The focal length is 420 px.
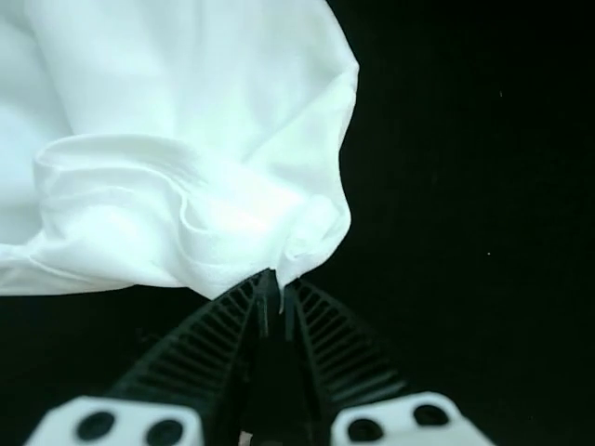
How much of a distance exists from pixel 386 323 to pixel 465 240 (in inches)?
1.90

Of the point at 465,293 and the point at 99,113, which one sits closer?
the point at 99,113

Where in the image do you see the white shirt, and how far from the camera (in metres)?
(167, 150), 0.140 metres

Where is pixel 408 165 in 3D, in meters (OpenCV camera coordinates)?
(0.044, -0.019, 0.160)

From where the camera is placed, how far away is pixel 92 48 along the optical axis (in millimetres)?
134

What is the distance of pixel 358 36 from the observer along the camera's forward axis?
144mm

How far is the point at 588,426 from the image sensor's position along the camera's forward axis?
199 millimetres

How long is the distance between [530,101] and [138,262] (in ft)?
0.49

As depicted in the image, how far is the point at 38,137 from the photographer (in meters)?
0.15

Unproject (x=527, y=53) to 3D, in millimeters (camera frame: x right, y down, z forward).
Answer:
(81, -57, 146)

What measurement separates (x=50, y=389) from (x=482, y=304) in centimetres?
20.0

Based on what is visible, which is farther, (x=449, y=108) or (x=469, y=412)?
(x=469, y=412)

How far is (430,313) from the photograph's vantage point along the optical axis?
0.591ft

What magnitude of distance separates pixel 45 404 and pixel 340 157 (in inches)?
7.19

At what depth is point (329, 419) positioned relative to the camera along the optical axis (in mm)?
77

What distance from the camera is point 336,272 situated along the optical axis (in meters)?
0.17

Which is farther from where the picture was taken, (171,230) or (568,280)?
(568,280)

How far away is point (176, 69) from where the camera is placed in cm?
14.1
